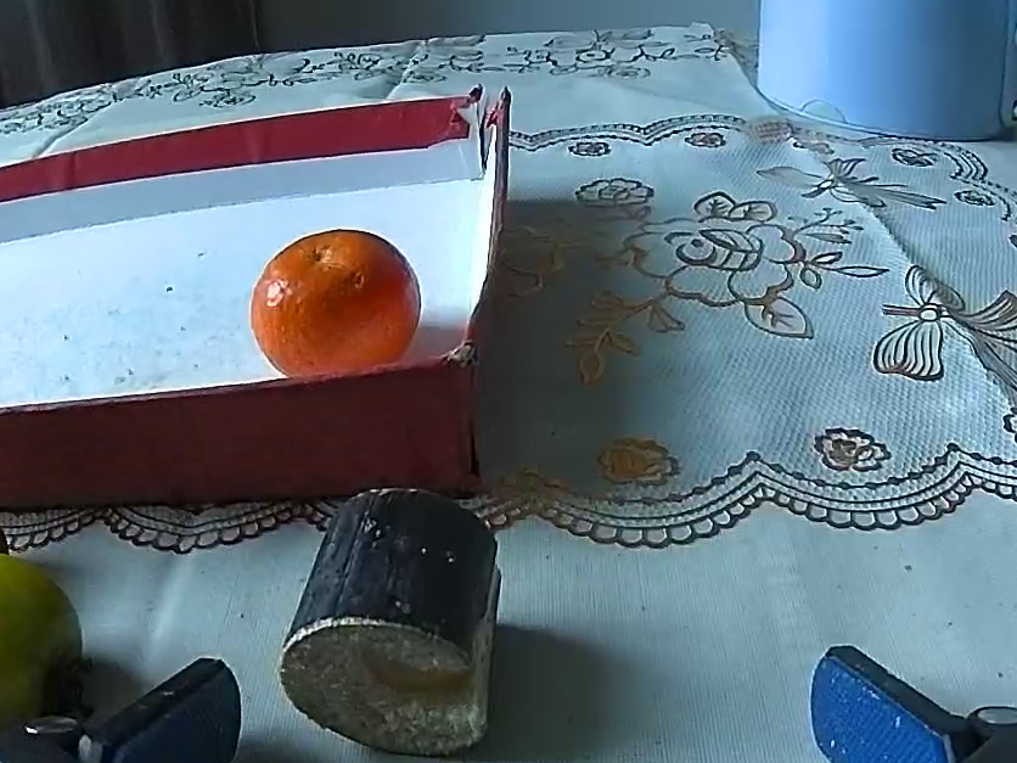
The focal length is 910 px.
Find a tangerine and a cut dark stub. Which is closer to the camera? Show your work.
Tangerine: at (336, 301), depth ≈ 22.2 cm
Cut dark stub: at (389, 641), depth ≈ 13.5 cm
Depths: 13.5 < 22.2
Closer: cut dark stub
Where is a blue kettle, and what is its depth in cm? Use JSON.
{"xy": [903, 16], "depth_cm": 37.6}
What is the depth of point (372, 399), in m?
0.185
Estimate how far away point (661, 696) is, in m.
0.158
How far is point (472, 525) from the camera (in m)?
0.156
